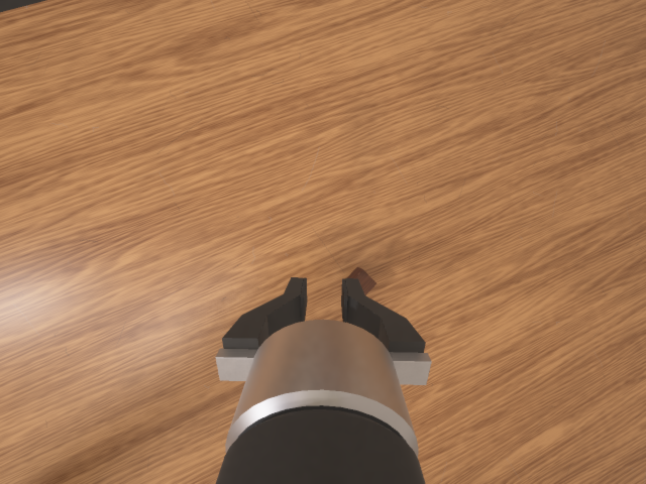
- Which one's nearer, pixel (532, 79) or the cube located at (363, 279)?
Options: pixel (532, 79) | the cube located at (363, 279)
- the cube located at (363, 279)
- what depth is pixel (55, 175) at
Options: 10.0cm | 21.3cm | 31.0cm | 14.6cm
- 21.3cm
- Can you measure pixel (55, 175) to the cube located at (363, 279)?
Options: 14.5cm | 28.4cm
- 28.4cm
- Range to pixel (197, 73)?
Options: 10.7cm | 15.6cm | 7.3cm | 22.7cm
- 22.7cm
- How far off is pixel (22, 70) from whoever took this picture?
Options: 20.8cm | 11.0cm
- 20.8cm
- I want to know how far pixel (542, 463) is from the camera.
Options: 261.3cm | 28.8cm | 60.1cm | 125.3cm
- 28.8cm
